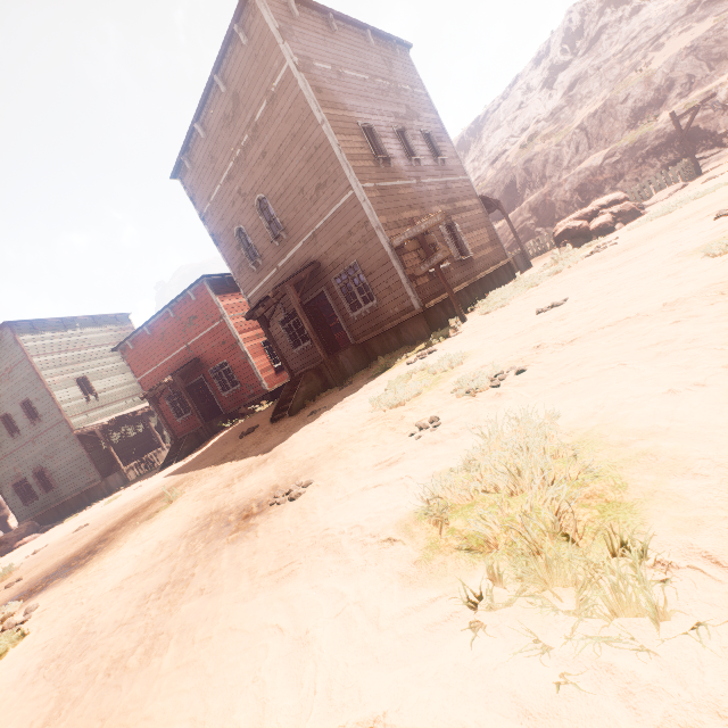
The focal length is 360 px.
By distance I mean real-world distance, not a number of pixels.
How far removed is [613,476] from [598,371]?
155 centimetres

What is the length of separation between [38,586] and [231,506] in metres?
4.43

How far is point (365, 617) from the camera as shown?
180 cm

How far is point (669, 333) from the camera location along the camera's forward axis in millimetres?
3086

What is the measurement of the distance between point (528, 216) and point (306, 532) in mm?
27367

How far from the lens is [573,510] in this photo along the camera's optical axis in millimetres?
1764

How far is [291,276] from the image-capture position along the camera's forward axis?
1201 cm

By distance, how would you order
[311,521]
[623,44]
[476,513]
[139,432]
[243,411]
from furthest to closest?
[623,44]
[139,432]
[243,411]
[311,521]
[476,513]

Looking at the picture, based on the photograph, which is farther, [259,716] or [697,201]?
[697,201]

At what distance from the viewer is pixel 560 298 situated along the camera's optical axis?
7.12 meters

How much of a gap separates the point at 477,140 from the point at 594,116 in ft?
88.4

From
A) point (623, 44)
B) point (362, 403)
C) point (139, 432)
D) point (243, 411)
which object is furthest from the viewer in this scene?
point (623, 44)

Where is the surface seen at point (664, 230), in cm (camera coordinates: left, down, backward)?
(-662, -294, -801)

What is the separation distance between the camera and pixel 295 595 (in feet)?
7.43

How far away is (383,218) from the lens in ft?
36.2

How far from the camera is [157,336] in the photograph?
19.3 metres

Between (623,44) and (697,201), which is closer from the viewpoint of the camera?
(697,201)

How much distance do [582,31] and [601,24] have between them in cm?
287

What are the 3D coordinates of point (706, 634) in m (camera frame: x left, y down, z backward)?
(-0.99, 0.78, -1.05)

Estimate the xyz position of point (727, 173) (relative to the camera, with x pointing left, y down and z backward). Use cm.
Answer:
(-1217, -638, -1219)

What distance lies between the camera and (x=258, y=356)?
18.2m

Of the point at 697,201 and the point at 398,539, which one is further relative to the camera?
the point at 697,201

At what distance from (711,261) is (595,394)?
3.28 meters
